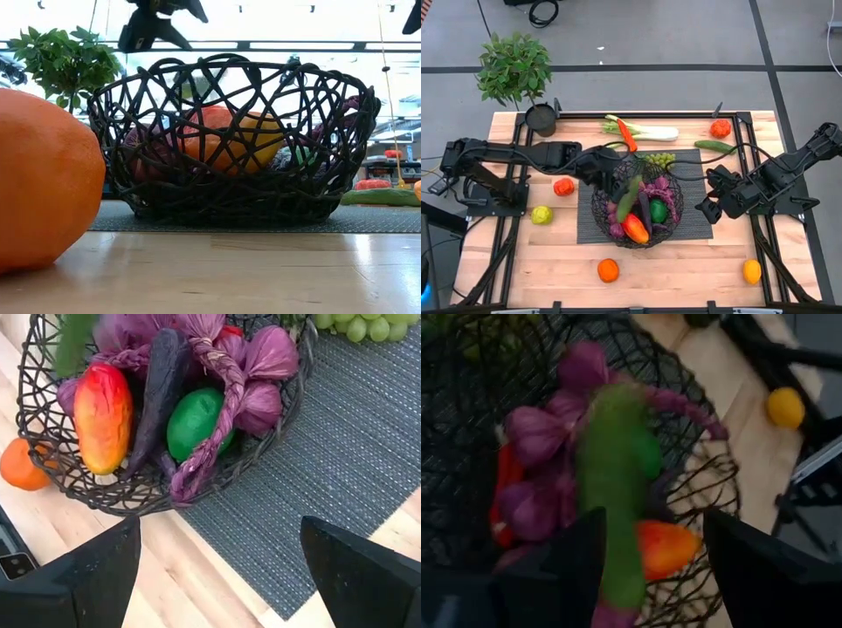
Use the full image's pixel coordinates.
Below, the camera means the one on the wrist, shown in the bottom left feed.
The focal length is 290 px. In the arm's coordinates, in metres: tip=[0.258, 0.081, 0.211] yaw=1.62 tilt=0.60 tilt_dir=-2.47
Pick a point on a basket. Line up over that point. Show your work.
Basket: pixel (57, 475)
Going straight down, the gripper lands at: (283, 517)
Gap right in the image ≈ -0.208 m
Gap up in the image ≈ 0.040 m
Image right, in the arm's axes = (cos(yaw), sin(yaw)) = (cos(1.62), sin(1.62)) = (-0.049, 0.999)
Image up, in the arm's axes = (-sin(yaw), cos(yaw)) = (-0.999, -0.049)
Move = gap right · image right + gap up · image up = -0.208 · (-0.049, 0.999) + 0.040 · (-0.999, -0.049) = (-0.030, -0.210) m
Goal = tip + move = (0.258, 0.081) + (-0.030, -0.210) = (0.228, -0.129) m
Distance to move = √((-0.030)² + (-0.210)²) = 0.212 m
Lined up already (within 0.02 m)? 0.212 ≥ 0.02, so no
